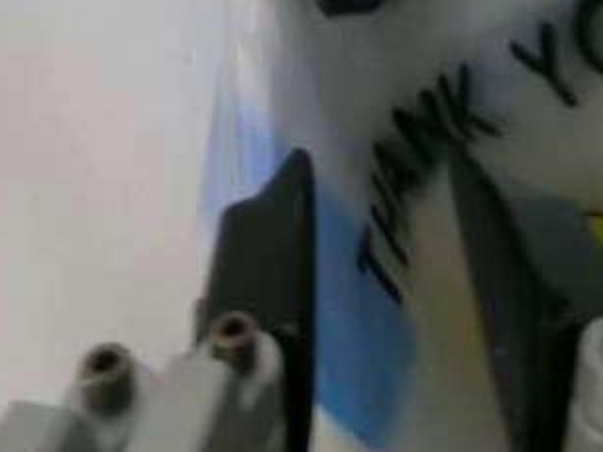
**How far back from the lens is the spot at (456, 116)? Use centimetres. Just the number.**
29.6

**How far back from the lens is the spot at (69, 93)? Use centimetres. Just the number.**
41.2

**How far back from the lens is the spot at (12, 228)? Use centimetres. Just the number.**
49.1

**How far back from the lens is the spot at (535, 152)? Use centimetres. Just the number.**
28.4

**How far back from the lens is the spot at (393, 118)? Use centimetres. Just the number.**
30.2

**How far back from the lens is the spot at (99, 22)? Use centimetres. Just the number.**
38.0

